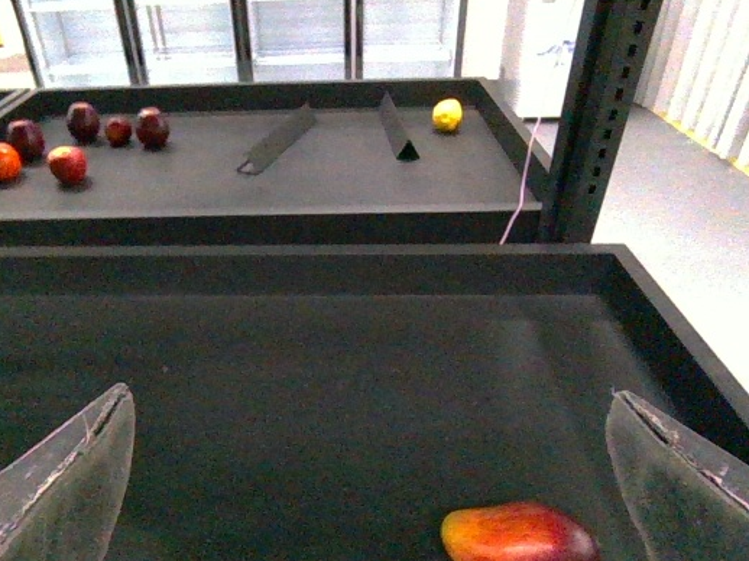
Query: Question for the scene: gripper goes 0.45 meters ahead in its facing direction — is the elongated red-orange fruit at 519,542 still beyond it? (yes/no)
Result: No
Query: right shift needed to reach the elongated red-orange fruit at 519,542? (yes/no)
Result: Yes
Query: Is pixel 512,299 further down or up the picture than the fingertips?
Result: Up
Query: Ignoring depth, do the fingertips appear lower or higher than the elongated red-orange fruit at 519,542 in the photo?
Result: Higher
